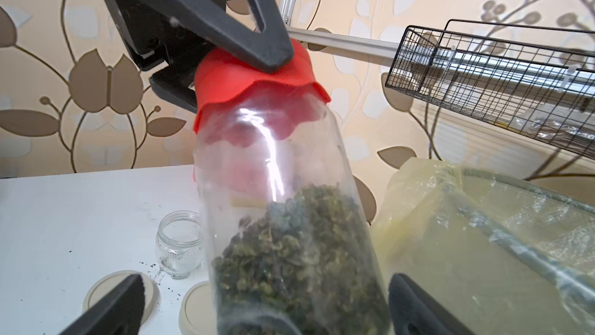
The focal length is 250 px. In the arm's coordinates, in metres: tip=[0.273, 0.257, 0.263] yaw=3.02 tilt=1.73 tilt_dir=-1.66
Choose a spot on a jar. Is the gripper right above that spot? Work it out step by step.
Jar: pixel (180, 255)
Going straight down, the gripper lands: below the image
Gap right in the image ~ -0.085 m
Gap up in the image ~ 0.239 m
Image right, in the arm's axes = (cos(yaw), sin(yaw)) = (cos(3.02), sin(3.02)) = (-0.993, 0.121)
Image up, in the arm's axes = (-sin(yaw), cos(yaw)) = (-0.121, -0.993)
Move = gap right * image right + gap up * image up = -0.085 * (-0.993, 0.121) + 0.239 * (-0.121, -0.993) = (0.055, -0.248) m
Goal = tip + move = (0.273, 0.257) + (0.055, -0.248) = (0.328, 0.009) m
Distance to move = sqrt(0.055**2 + (-0.248)**2) = 0.254 m
Lined up (within 0.02 m)? 0.254 >= 0.02, so no
